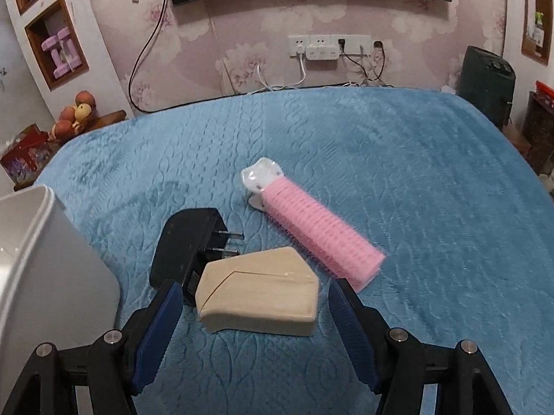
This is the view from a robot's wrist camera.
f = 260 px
**Question:** Measure the wooden block at (258, 303) for me, longest side.
**Answer:** 5.9 centimetres

**Question:** Planning a pinch grasp: is the wooden block at (258, 303) narrower than the 6 centimetres finger gap? Reply YES or NO.
**Answer:** YES

**Question:** Estimate depth: the black plug adapter at (185, 250).
**Answer:** 14.3 centimetres

**Question:** Tell me the width of the pink hair roller at (320, 237) in the real world.
**Answer:** 2.6 centimetres

**Question:** Give the depth of the pink hair roller at (320, 237) relative to the camera.
**Answer:** 13.7 centimetres

**Question:** Is it the wooden block at (258, 303) or the blue bedspread at (442, 191) that's closer to the camera?
**Answer:** the wooden block

